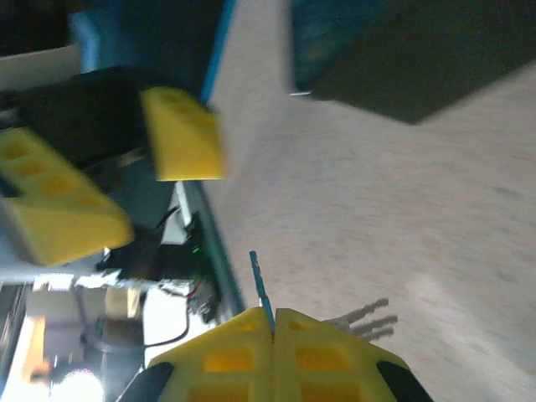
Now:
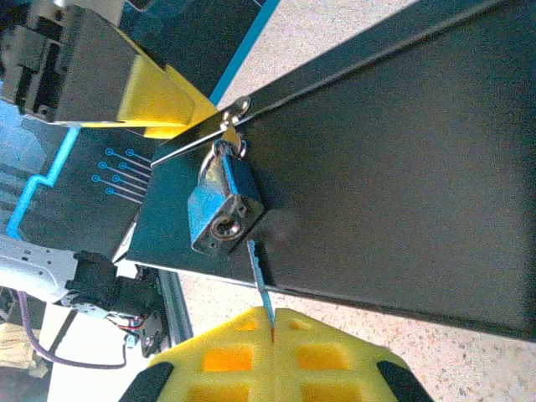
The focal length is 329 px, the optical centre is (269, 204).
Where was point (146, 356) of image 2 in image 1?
[206, 322]
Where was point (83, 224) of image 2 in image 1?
[128, 191]
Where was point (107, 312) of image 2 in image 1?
[158, 283]
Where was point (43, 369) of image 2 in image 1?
hidden
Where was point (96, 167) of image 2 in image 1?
hidden
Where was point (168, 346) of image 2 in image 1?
[223, 312]
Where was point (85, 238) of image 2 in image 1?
[134, 205]
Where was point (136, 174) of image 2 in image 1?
hidden
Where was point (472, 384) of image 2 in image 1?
out of view
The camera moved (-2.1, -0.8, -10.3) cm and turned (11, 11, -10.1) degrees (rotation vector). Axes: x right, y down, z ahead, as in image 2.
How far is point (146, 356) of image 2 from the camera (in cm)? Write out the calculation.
In image 1: (206, 322)
Lens distortion: small
Corrected for the turn = (206, 322) rotated by (-11, -11, 10.1) degrees = (98, 389)
Disparity in x = 98 − 146 = -48 px
Pixels from centre = 98 − 269 = -171 px
Depth = (focal length × move right − pixels from centre × move ahead) ÷ disparity = (329 × (-2.1) − (-171) × (-10.3)) ÷ (-48) = (-690.9 − 1761.3) ÷ (-48) = -2452.2 ÷ (-48) = 51.1 cm
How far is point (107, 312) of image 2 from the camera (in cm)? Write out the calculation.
In image 1: (158, 283)
Lens distortion: small
Corrected for the turn = (158, 283) rotated by (-11, -11, 10.1) degrees = (50, 334)
Disparity in x = 50 − 107 = -57 px
Pixels from centre = 50 − 269 = -219 px
Depth = (focal length × move right − pixels from centre × move ahead) ÷ disparity = (329 × (-2.1) − (-219) × (-10.3)) ÷ (-57) = (-690.9 − 2255.7) ÷ (-57) = -2946.6 ÷ (-57) = 51.7 cm
